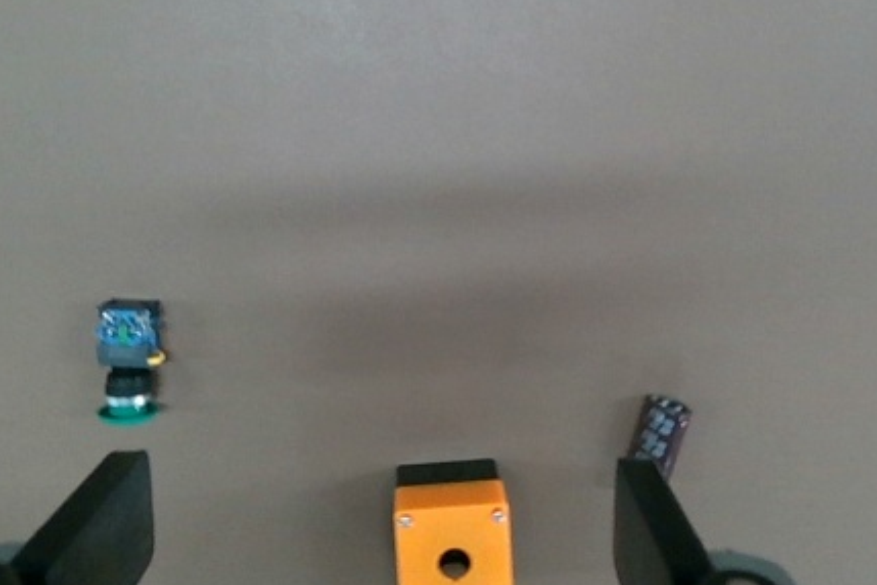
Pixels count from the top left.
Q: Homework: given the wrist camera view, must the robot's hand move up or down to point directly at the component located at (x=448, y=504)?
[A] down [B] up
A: A
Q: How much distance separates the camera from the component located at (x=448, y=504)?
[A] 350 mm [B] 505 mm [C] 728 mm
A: B
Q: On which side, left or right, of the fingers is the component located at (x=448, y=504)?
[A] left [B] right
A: B
